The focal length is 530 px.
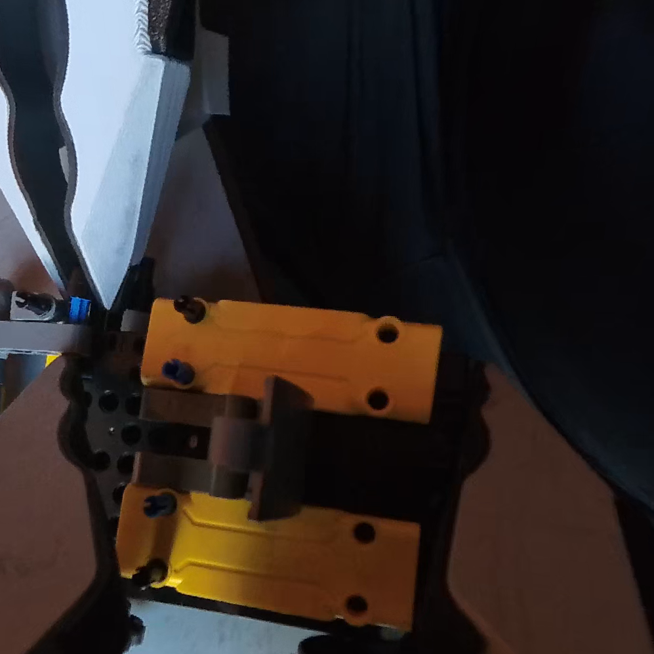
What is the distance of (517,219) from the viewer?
0.207m

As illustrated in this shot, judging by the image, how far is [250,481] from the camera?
0.109m

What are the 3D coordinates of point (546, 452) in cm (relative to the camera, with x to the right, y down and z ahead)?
(3.9, 2.4, 9.7)

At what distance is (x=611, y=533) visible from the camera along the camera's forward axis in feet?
0.264

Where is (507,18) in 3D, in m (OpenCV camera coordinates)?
(0.062, -0.107, 0.217)

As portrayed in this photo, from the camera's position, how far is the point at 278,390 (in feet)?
0.364

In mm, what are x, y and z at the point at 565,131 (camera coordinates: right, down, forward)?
(71, -57, 181)

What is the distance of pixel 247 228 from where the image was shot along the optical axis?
0.577ft

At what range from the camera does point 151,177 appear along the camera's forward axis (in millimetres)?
129

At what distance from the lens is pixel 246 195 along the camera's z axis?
0.281 meters

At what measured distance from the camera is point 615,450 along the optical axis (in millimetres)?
195

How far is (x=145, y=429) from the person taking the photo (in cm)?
12.7
